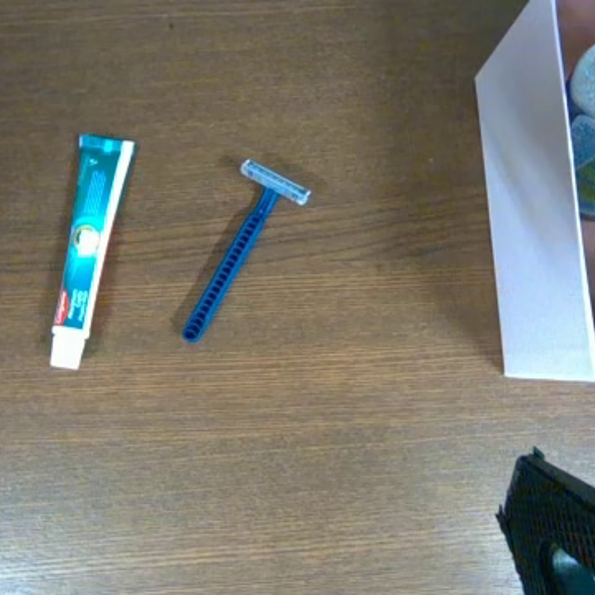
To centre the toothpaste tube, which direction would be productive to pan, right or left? Left.
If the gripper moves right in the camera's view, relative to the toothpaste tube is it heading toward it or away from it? Away from it.
